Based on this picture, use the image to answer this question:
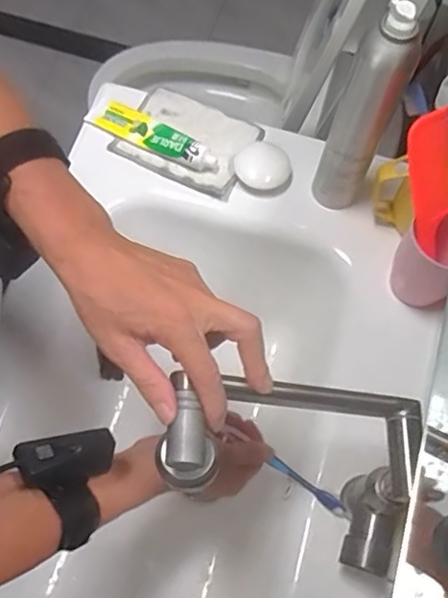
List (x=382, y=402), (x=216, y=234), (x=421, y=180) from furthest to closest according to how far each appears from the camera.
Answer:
(x=216, y=234) → (x=421, y=180) → (x=382, y=402)

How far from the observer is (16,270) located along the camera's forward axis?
444mm

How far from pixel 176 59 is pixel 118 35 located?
0.506m

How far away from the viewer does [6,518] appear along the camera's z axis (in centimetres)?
39.6

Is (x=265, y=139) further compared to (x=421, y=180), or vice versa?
(x=265, y=139)

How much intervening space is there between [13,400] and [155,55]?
960 millimetres

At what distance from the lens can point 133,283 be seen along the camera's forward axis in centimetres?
39.9

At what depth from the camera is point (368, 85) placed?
1.820 ft

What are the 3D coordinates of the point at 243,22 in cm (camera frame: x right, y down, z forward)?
(5.3, -80.1, 184.6)

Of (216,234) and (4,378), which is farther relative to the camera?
(216,234)

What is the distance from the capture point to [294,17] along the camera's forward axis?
179.4 cm

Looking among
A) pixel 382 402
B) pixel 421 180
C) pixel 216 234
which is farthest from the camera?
pixel 216 234

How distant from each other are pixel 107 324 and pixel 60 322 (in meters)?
0.257

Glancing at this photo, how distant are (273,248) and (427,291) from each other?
17.5cm

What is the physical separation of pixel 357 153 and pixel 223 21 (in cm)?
141.5

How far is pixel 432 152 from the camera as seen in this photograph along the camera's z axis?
0.546 metres

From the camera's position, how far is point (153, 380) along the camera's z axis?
397mm

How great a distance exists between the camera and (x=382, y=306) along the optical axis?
661mm

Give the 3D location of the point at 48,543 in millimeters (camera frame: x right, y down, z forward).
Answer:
(-128, 178, 413)

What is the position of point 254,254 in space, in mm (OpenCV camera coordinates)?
(35, -49, 704)

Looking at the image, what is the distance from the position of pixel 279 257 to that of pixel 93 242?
33.0 centimetres

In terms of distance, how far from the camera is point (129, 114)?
71.7cm
